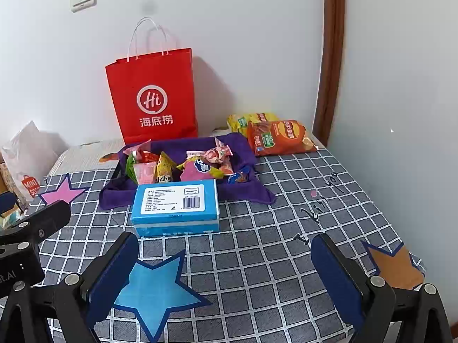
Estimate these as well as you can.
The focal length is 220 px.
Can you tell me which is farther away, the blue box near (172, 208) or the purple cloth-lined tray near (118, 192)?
the purple cloth-lined tray
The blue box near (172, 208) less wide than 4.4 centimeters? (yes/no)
no
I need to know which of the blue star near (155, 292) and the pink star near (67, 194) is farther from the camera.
the pink star
